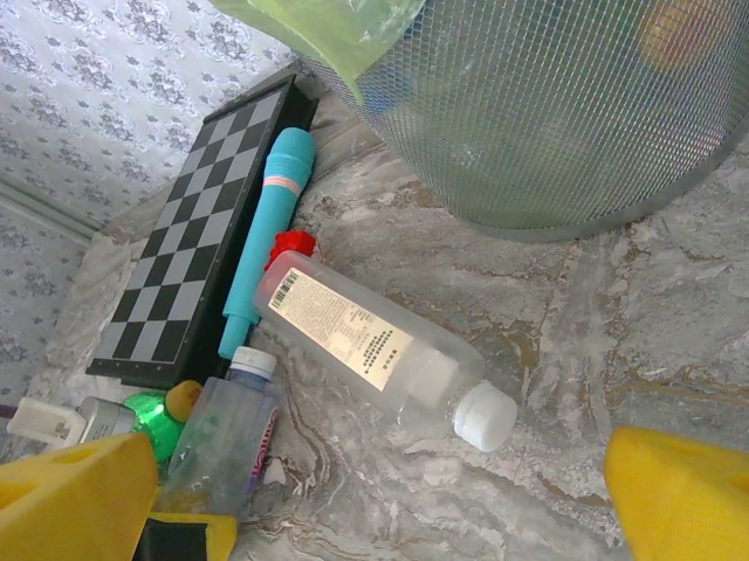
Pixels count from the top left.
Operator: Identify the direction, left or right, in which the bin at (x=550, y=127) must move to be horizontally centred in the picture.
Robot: Left.
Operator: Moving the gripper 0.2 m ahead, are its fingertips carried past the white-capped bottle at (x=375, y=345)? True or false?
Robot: True.
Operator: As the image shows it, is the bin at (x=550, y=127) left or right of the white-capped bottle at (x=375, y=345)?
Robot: Right.
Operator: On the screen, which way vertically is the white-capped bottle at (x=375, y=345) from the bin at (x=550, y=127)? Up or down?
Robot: Down.
